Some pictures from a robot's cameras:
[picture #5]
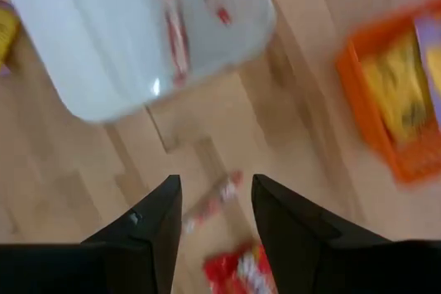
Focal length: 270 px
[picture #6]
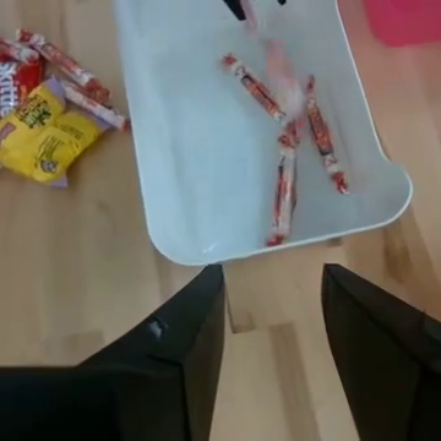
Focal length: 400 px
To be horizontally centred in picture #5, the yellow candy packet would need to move left.
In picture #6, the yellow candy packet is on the left.
